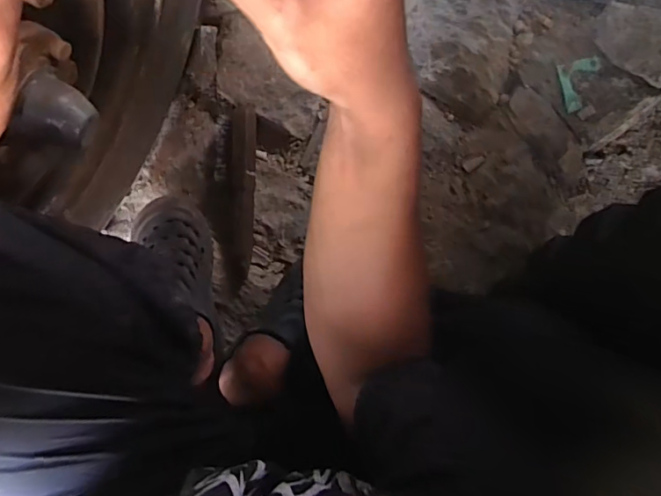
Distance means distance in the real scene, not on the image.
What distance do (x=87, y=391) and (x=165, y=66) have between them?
43.7cm

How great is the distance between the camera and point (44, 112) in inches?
15.48

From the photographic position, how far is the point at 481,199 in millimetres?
759

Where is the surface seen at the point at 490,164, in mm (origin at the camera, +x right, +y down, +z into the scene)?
(237, -125, 760)

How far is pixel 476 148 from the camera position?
0.763 metres

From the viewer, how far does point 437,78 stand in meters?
0.732

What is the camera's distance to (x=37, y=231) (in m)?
0.381

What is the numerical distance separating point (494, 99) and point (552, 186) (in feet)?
0.501

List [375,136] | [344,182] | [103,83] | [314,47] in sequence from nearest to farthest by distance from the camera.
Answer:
[314,47]
[375,136]
[344,182]
[103,83]

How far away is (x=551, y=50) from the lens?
29.40 inches

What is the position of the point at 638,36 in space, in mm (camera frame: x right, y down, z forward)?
(427, -293, 708)

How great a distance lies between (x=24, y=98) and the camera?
1.265ft

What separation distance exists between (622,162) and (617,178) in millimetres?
25

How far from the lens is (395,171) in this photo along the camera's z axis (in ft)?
0.905

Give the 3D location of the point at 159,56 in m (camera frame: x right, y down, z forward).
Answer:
(-0.212, -0.237, 0.634)

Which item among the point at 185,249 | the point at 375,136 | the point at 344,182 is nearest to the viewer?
the point at 375,136

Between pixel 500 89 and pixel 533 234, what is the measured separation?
0.725ft

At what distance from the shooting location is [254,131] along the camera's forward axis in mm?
730

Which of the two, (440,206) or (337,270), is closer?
(337,270)

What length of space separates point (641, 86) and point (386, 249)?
0.631 m

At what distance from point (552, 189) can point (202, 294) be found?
52.4cm

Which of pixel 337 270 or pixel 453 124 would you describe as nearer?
pixel 337 270

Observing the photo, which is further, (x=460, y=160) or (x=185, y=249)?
(x=460, y=160)
